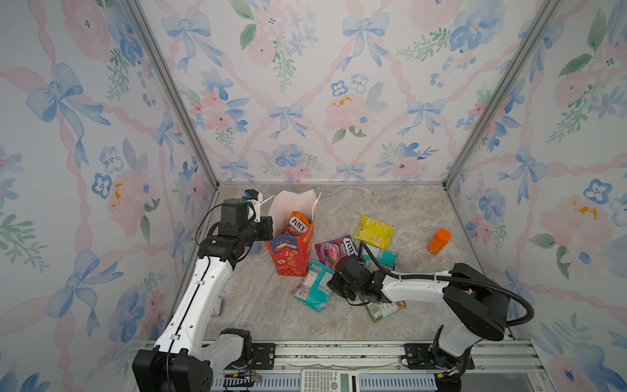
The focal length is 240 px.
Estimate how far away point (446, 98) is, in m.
0.941
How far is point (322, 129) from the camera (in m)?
1.044
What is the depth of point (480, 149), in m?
1.041
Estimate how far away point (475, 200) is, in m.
1.070
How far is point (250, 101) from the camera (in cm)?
94.8
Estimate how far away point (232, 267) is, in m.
0.532
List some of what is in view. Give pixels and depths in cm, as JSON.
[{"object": "orange plastic bottle", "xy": [441, 237], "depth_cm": 91.5}, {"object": "small square clock", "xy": [216, 311], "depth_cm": 81.5}, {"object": "yellow chips snack bag", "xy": [371, 232], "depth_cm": 100.9}]
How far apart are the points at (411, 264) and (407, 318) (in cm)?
20.9
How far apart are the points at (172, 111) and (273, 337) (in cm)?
89.5
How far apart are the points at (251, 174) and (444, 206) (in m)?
0.944
